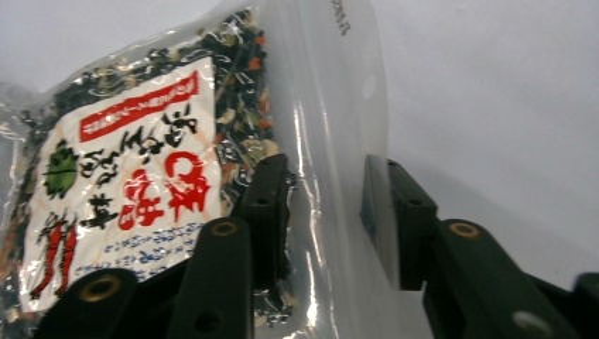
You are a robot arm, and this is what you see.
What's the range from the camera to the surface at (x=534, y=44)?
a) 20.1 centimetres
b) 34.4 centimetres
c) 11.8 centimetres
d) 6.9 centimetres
c
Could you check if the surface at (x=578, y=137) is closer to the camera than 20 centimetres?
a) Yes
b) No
a
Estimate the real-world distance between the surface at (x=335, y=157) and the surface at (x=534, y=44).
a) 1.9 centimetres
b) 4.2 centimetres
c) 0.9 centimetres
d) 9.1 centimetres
d
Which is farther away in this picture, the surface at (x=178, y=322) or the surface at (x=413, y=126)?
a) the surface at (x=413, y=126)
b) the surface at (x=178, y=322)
a
